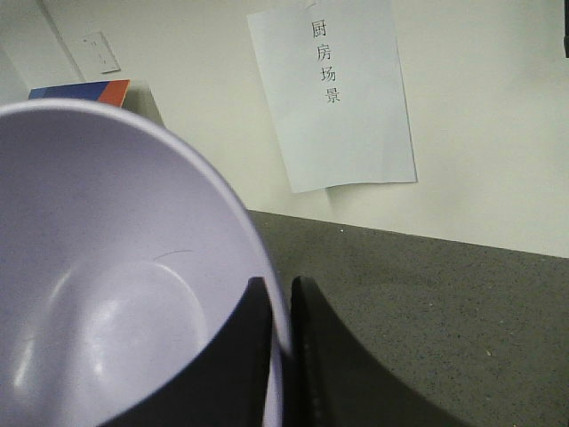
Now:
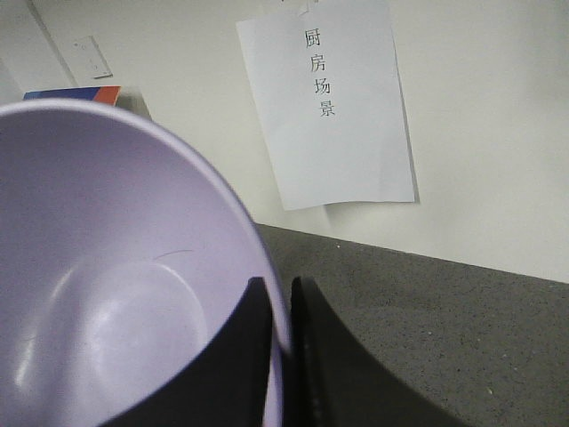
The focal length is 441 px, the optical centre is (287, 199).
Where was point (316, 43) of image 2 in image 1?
[323, 33]
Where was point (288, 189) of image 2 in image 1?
[294, 175]
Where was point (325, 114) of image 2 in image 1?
[331, 100]
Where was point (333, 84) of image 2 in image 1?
[339, 73]
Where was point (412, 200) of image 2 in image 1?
[412, 180]
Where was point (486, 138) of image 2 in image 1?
[482, 120]
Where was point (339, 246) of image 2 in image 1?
[342, 230]
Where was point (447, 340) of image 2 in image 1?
[447, 310]
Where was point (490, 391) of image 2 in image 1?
[488, 353]
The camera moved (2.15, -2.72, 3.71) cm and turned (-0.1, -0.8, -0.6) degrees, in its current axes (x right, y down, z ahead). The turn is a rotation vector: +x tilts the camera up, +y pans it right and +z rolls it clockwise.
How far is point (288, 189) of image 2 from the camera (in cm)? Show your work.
Same point in image 1: (294, 175)
Lens distortion: small
Without the rotation = (294, 175) rotated by (0.1, 0.8, 0.6) degrees = (300, 174)
Disparity in y = 174 − 189 = -15 px
Pixels from centre = 174 − 199 = -25 px
Depth = (focal length × move down − pixels from centre × move ahead) ÷ disparity = (441 × (-2.72) − (-25) × 3.71) ÷ (-15) = (-1199.52 − (-92.75)) ÷ (-15) = -1106.77 ÷ (-15) = 73.8 cm
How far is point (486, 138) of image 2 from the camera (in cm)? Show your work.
Same point in image 1: (482, 120)
Lens distortion: small
Without the rotation = (482, 120) rotated by (0.1, 0.8, 0.6) degrees = (490, 121)
Disparity in y = 121 − 138 = -17 px
Pixels from centre = 121 − 199 = -78 px
Depth = (focal length × move down − pixels from centre × move ahead) ÷ disparity = (441 × (-2.72) − (-78) × 3.71) ÷ (-17) = (-1199.52 − (-289.38)) ÷ (-17) = -910.14 ÷ (-17) = 53.5 cm
